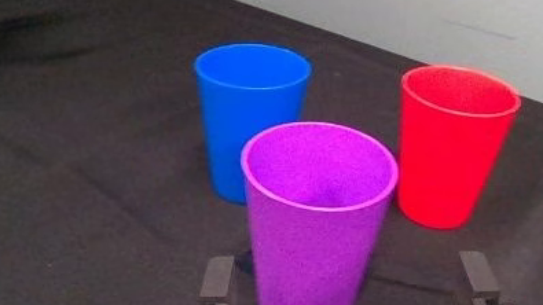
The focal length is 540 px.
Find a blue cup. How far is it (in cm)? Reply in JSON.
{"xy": [268, 73], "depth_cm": 33.6}
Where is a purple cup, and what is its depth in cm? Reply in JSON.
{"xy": [320, 179], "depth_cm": 26.1}
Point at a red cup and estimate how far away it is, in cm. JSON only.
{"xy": [436, 165], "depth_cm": 29.4}
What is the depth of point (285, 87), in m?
0.282
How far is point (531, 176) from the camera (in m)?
0.377
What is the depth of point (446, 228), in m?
0.317
